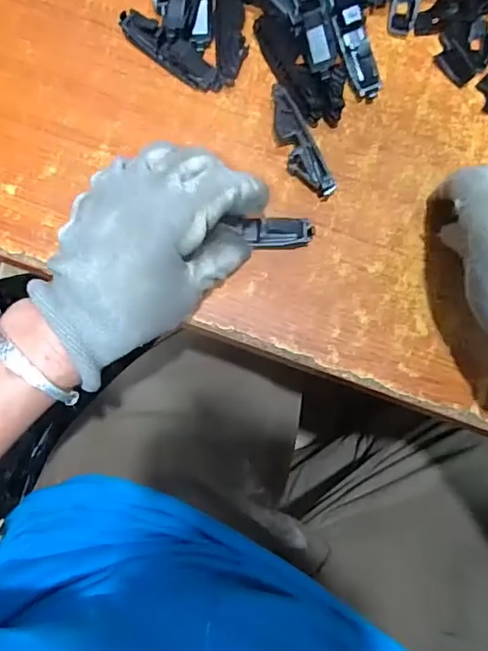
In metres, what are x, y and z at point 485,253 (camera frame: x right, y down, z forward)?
(0.122, -0.037, 0.275)

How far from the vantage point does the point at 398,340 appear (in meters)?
0.34

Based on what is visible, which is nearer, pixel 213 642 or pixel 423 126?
pixel 213 642

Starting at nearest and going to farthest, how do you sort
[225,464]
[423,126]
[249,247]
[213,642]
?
[213,642], [249,247], [423,126], [225,464]

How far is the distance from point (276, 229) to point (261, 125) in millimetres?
80

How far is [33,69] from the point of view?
0.35m

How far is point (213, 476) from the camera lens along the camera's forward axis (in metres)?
0.40

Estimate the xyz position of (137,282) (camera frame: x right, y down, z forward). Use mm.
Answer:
(-54, -22, 260)

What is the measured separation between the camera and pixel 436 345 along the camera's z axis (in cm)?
34.1

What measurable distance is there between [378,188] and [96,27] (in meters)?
0.23

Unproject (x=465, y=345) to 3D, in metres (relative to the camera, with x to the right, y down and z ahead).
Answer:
(0.139, 0.012, 0.343)

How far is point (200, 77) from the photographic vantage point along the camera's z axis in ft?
1.14

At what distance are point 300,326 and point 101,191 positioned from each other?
0.15m

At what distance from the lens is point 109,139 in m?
0.35

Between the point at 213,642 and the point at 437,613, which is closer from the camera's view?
the point at 213,642

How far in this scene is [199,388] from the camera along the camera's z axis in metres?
0.41

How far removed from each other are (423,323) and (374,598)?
21.8 centimetres

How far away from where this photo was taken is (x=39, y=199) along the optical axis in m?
0.33

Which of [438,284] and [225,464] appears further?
[225,464]

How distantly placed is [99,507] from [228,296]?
18.4 centimetres

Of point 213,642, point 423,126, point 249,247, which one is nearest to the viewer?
point 213,642

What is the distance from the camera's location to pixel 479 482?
1.577ft
